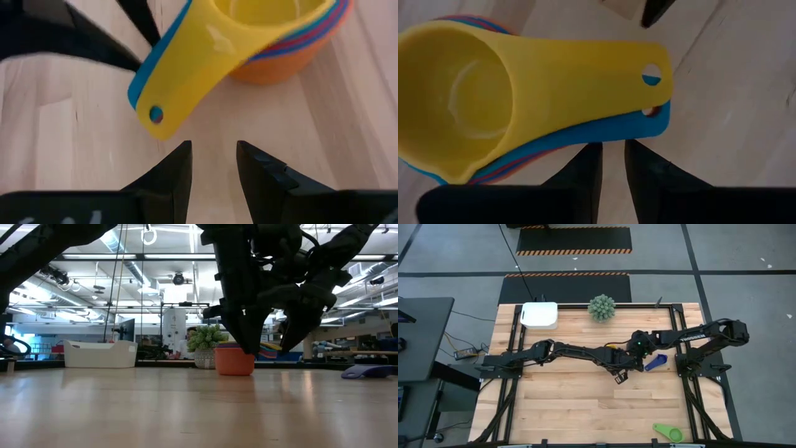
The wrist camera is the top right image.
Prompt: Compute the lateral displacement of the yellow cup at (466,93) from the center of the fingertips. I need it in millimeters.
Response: left: 80 mm

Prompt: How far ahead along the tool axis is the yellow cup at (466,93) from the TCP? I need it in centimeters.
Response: 0.7 cm

